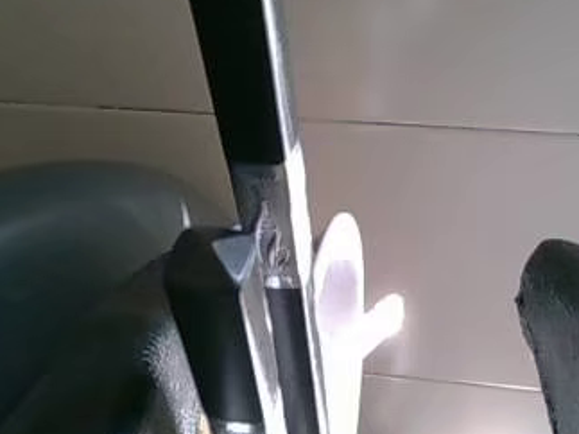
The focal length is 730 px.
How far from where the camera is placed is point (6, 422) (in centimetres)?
6.4

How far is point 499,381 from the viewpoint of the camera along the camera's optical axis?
501mm

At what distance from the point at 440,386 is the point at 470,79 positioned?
0.857ft

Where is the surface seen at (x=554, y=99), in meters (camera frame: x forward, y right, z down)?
(0.331, 0.122, -0.054)

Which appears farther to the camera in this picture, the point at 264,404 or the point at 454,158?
the point at 454,158

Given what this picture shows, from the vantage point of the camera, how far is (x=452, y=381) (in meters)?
0.512

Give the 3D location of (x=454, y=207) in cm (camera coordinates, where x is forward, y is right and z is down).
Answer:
(38.8, 8.9, -0.5)

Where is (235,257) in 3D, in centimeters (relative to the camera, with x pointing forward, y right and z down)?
(7.2, -0.5, 0.4)

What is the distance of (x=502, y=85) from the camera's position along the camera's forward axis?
1.087 ft

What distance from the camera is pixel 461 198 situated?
1.256 feet

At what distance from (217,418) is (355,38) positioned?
0.274 meters

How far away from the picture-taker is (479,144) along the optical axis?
35.7 centimetres

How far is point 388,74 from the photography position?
0.341 meters

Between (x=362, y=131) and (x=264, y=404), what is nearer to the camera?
(x=264, y=404)

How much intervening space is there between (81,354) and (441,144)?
0.312 m

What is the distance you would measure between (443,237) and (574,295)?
0.338m

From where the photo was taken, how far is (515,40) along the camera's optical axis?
0.315 meters

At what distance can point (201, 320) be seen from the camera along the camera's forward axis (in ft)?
0.234

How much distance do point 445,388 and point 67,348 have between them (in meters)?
0.479
